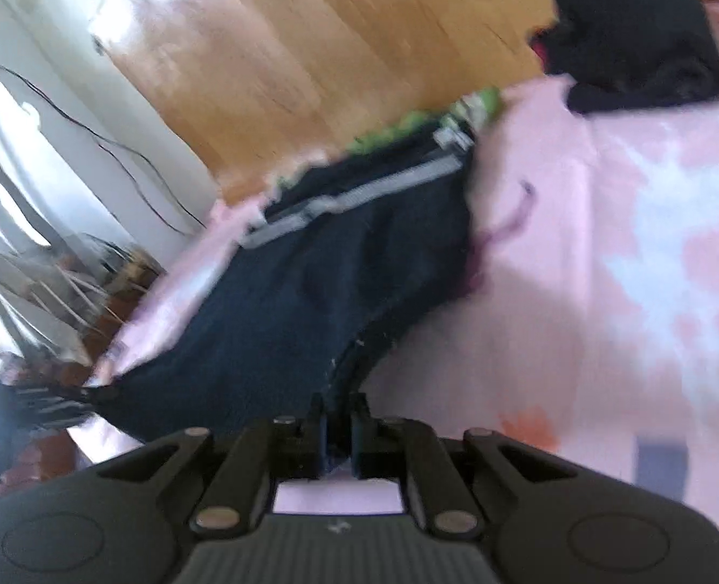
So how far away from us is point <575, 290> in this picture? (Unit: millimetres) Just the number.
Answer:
201
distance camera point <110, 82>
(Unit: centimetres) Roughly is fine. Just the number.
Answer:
64
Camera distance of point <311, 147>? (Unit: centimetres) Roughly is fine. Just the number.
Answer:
63
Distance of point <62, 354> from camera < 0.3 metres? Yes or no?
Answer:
no
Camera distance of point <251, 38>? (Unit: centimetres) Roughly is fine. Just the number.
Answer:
51
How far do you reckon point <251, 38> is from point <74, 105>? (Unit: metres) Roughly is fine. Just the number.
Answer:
0.53
